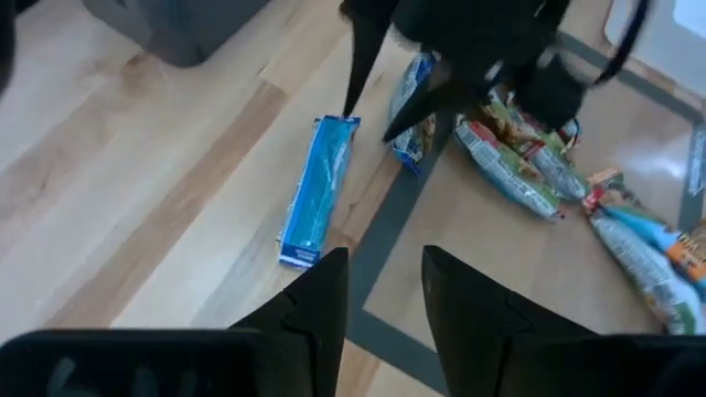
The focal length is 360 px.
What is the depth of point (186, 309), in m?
0.251
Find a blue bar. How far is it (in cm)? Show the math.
Pixel: (314, 189)
Edge pixels: (294, 266), (339, 117)
Size in pixels = √((339 - 294)² + (266 - 117)²) = 156 px
Physical size ≈ 12.8 cm
Distance = focal length × physical size / size in pixels = 360 × 12.8 / 156 = 29.5 cm
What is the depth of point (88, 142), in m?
0.276
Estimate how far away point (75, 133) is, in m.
0.276
